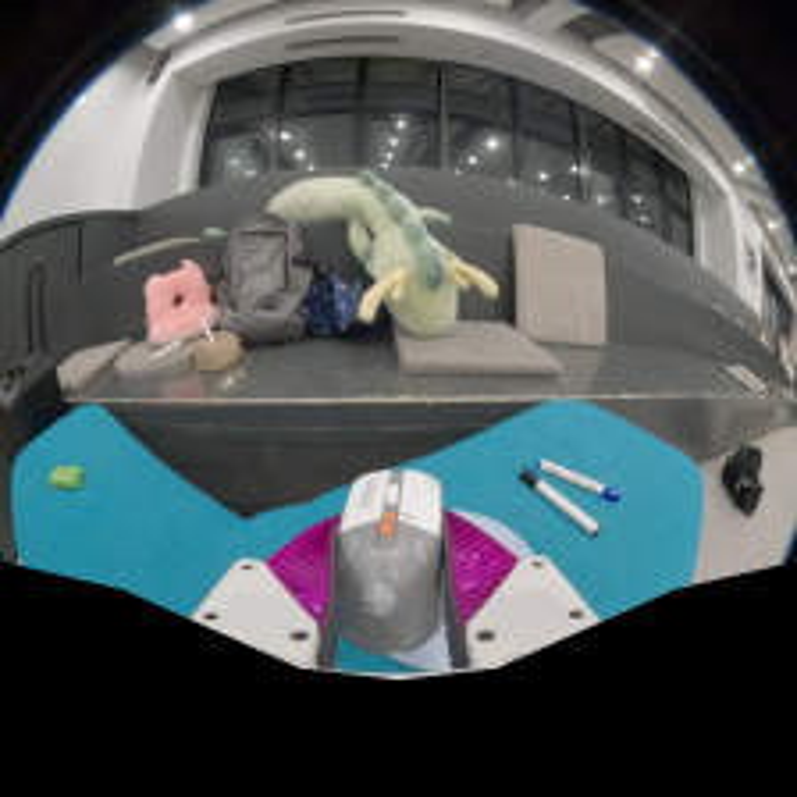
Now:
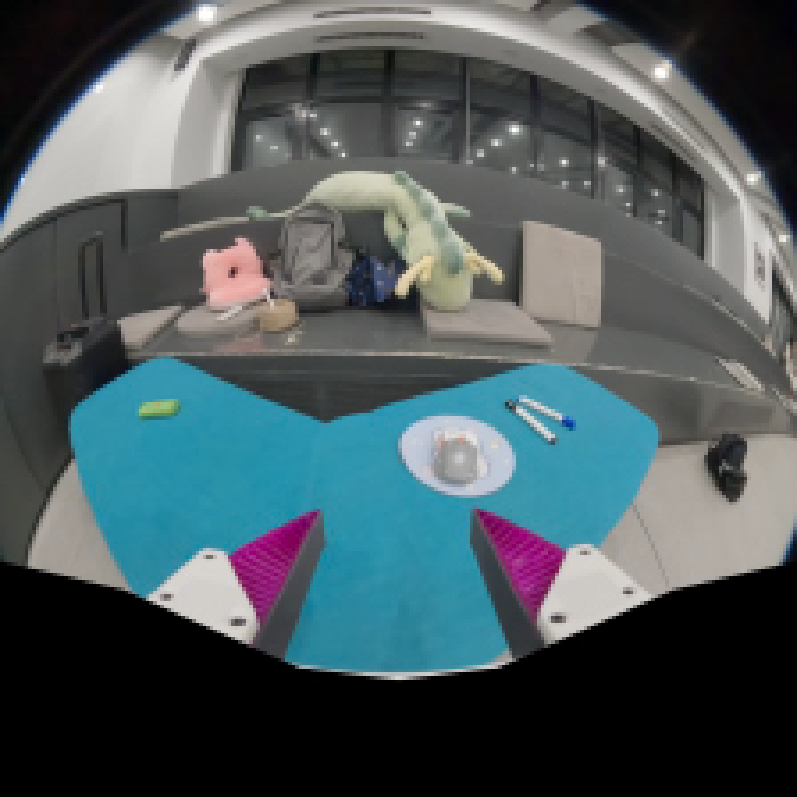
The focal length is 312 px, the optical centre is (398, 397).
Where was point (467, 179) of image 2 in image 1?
[446, 187]
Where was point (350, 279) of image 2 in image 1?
[307, 303]
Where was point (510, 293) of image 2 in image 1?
[503, 312]
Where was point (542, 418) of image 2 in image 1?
[575, 493]
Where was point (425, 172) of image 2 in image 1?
[399, 179]
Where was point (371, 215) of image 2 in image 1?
[334, 225]
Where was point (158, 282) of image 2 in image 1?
[109, 314]
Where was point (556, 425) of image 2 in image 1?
[596, 501]
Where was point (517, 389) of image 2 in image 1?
[532, 447]
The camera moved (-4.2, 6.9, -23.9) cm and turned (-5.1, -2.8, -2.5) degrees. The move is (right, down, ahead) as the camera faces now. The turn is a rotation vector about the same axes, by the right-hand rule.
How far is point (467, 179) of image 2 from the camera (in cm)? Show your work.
In image 1: (446, 187)
Lens distortion: too large to triangulate
Depth ≈ 148.4 cm
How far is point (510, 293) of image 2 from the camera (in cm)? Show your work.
In image 1: (503, 312)
Lens distortion: too large to triangulate
Depth ≈ 136.1 cm
